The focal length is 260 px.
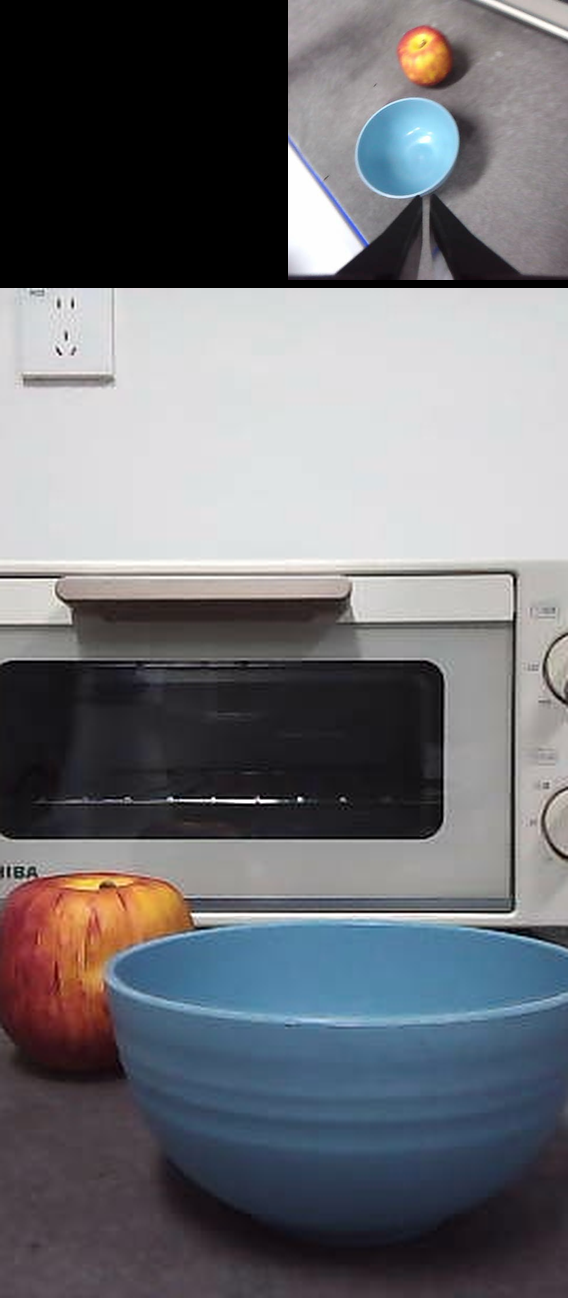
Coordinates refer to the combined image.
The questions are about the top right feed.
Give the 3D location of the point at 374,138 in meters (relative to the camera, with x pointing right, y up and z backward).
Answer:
(-0.067, 0.002, -0.328)

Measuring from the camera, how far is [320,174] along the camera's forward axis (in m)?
0.371

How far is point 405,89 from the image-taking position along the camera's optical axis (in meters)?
0.394

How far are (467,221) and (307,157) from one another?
0.250 m

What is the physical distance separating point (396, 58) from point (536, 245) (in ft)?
1.065

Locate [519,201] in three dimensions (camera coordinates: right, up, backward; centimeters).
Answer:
(9.9, -6.7, -28.8)

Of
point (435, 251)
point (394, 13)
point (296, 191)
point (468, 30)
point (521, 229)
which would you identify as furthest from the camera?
point (394, 13)

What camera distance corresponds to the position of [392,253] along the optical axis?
75mm

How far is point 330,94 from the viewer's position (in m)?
0.429

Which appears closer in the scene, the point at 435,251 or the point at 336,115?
the point at 435,251

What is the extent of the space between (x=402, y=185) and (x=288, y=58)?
36.0cm

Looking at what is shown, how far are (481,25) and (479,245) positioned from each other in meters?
0.388

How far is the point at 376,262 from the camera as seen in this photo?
0.071 m

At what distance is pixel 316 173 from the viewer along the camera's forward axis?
1.227 ft

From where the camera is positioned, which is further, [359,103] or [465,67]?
[359,103]

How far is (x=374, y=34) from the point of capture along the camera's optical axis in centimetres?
45.8

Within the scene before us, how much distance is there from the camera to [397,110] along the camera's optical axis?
1.072ft
